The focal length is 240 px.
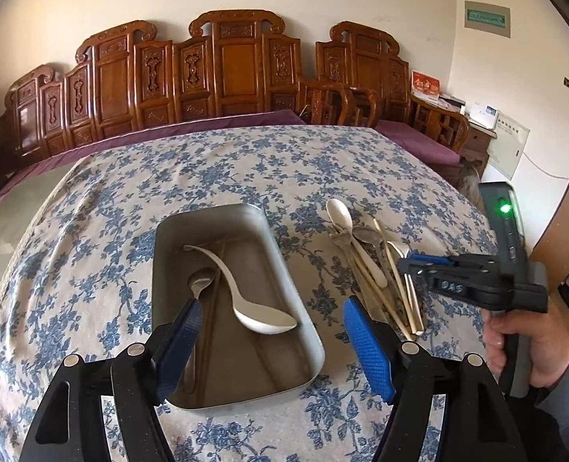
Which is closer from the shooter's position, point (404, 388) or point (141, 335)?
point (404, 388)

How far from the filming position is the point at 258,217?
277mm

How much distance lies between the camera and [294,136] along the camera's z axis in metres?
0.629

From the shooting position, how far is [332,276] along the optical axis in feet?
0.906

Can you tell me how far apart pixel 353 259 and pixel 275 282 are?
104 mm

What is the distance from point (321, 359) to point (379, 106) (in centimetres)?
94.3

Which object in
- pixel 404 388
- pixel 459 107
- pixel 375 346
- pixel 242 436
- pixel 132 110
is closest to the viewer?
pixel 404 388

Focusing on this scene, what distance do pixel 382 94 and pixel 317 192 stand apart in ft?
4.488

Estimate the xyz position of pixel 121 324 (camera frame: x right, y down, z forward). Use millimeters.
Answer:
(-172, 99, 200)

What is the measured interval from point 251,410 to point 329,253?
0.206m

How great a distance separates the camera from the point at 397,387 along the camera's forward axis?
6.1 centimetres

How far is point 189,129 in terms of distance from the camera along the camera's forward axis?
39.08 inches

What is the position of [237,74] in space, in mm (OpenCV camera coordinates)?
(-240, -844, 1095)

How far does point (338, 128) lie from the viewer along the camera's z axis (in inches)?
28.61

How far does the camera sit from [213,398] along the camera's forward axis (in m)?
0.164

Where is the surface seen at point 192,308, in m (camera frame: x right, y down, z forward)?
(-0.042, 0.036, 0.103)

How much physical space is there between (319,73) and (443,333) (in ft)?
4.677

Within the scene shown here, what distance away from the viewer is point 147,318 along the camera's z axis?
21.2cm

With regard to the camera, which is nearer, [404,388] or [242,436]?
[404,388]

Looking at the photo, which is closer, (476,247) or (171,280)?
(171,280)

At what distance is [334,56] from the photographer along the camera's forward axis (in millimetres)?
1159

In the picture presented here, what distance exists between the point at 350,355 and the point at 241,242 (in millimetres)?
184

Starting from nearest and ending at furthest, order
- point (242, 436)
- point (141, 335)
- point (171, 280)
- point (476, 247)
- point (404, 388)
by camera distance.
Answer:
point (404, 388), point (242, 436), point (141, 335), point (171, 280), point (476, 247)
